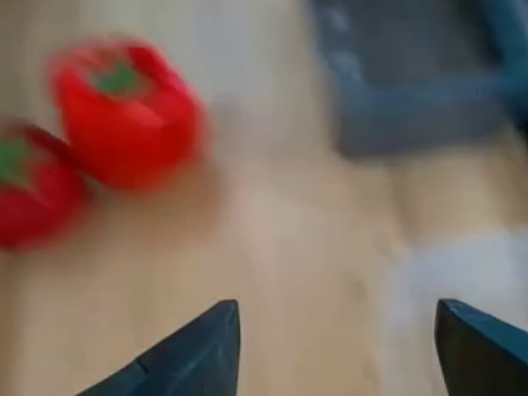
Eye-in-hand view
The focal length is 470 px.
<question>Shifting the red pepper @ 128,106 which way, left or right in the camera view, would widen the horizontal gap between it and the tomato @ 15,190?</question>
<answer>right</answer>
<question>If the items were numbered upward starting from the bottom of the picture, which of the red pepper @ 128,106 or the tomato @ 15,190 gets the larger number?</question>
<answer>the red pepper</answer>
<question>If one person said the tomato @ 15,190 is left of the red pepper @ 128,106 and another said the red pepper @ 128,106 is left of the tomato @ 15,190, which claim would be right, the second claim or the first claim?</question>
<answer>the first claim</answer>
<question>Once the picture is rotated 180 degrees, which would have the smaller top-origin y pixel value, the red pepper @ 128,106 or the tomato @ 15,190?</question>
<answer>the tomato</answer>
